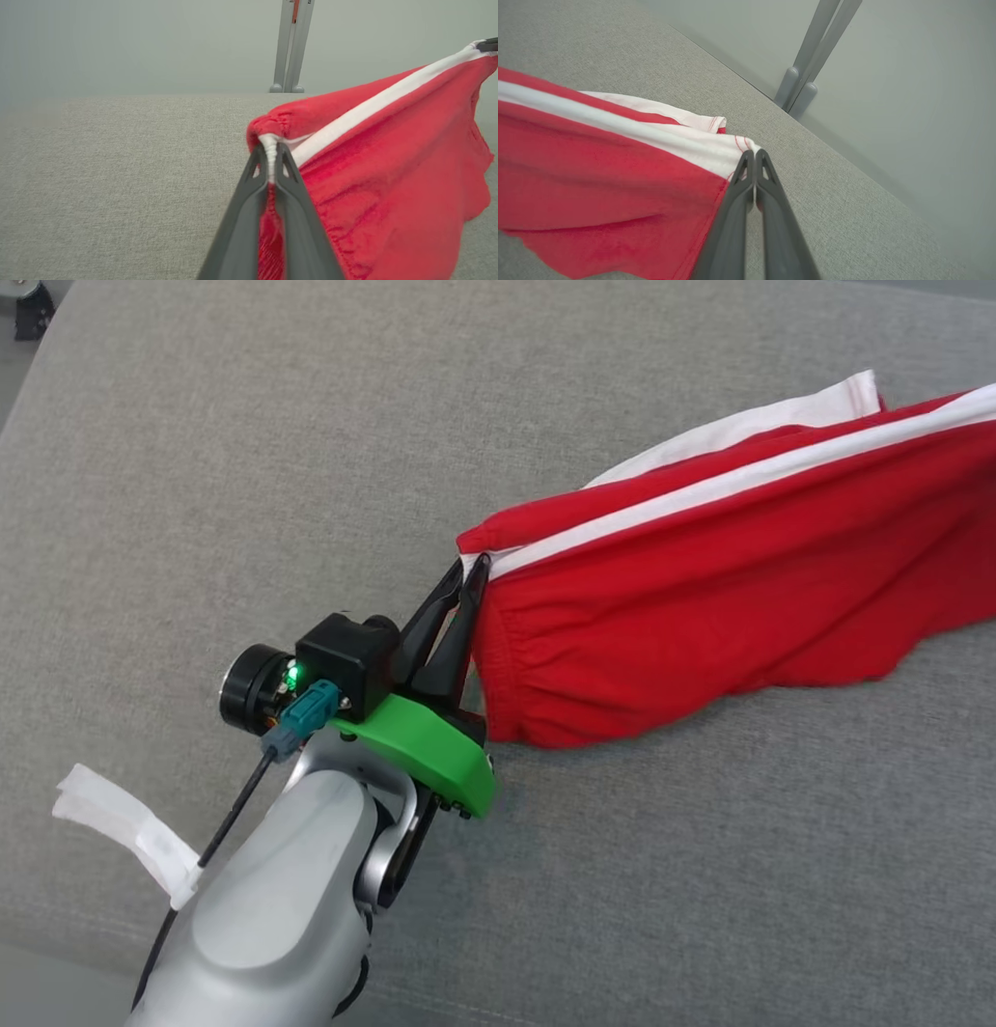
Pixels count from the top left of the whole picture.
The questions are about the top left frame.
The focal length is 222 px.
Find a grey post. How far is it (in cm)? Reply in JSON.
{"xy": [294, 36], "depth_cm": 60.6}
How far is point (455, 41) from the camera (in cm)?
67.6
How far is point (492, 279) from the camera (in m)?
0.162
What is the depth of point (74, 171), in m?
0.210
